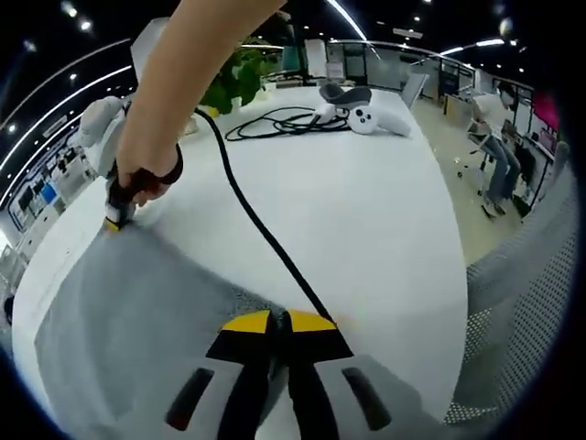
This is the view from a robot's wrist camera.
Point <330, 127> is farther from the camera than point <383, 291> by 0.241 m.
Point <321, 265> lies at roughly 0.151 m from the camera.
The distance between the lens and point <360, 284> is 0.133 m.
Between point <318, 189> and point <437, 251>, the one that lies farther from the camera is point <318, 189>.
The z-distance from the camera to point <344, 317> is 0.117 m.
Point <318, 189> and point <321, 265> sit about 0.104 m from each other.
